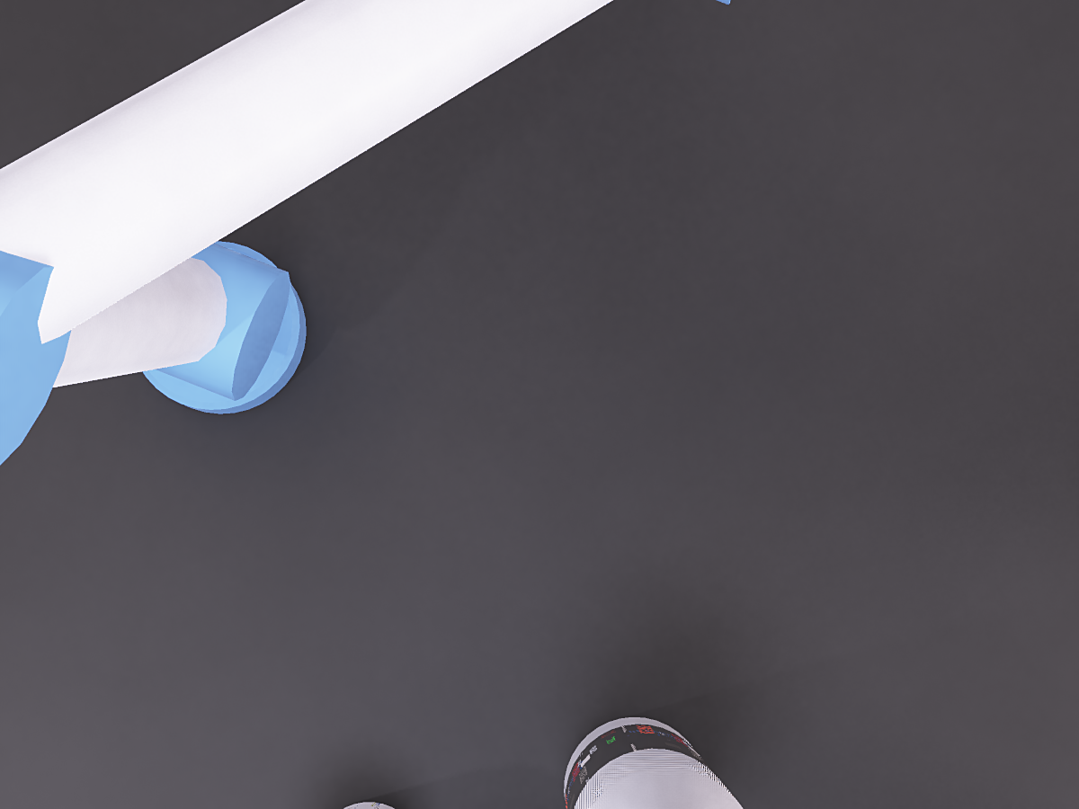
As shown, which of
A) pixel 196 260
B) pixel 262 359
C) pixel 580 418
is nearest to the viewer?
pixel 196 260

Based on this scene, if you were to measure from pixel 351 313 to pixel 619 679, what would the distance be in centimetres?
28.6

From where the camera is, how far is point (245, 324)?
0.84 m

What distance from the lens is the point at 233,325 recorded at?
2.749ft

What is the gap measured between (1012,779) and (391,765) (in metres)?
0.38

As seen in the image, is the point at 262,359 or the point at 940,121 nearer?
the point at 262,359

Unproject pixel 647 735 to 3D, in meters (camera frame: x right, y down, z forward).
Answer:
(0.060, 0.185, 0.850)

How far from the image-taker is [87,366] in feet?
2.12

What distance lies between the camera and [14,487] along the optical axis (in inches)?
37.79

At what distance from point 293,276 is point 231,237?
0.155 ft

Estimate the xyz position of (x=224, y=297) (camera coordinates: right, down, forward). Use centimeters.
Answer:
(-17.3, -5.9, 83.6)

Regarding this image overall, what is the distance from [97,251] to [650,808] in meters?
0.35

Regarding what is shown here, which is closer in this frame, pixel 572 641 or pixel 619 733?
pixel 619 733

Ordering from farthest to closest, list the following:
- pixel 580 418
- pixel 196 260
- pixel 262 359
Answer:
pixel 580 418 > pixel 262 359 > pixel 196 260

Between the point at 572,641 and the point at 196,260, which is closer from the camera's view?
the point at 196,260

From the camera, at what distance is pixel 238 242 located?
38.42 inches

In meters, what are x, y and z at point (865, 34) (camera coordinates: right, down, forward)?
(0.212, -0.240, 0.991)

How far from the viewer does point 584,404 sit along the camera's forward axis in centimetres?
96.7

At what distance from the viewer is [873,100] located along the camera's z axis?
98.7cm

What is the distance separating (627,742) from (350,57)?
42.6cm

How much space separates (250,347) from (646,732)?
1.025 ft

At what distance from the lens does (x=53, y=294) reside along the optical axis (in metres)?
0.53

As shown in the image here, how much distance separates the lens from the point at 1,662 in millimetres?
949
